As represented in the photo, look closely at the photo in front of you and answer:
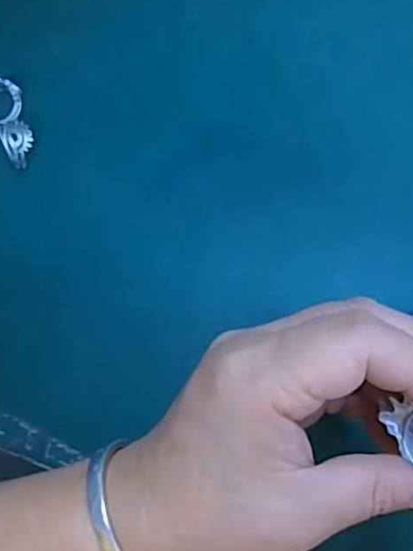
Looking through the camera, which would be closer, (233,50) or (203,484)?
(203,484)

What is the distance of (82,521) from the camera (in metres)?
0.19

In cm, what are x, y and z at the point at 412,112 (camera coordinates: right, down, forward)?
(9.7, -7.7, 29.5)

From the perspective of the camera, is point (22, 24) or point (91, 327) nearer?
point (91, 327)

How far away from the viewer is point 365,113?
0.30 meters

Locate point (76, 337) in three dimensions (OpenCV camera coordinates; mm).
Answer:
(-64, 30, 295)

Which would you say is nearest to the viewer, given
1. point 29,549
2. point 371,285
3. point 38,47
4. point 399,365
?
point 399,365

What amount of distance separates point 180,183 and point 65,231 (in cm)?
6.2

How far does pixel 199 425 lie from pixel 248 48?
0.663 feet

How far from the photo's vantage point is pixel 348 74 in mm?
300

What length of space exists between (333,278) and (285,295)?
0.94 inches

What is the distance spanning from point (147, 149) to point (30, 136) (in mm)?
61

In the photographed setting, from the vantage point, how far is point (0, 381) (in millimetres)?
297

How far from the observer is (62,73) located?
1.044ft

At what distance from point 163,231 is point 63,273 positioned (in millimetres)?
54

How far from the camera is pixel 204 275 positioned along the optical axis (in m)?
0.29

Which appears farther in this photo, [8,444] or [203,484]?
[8,444]

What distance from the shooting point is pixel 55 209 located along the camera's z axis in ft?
1.00

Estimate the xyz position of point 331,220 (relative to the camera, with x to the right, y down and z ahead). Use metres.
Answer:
(0.059, -0.026, 0.294)

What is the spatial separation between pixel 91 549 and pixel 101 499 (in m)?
0.02

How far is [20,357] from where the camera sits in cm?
29.7

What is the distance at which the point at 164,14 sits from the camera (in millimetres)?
316

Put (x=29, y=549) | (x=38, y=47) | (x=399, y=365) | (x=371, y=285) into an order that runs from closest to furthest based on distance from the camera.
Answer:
(x=399, y=365) < (x=29, y=549) < (x=371, y=285) < (x=38, y=47)
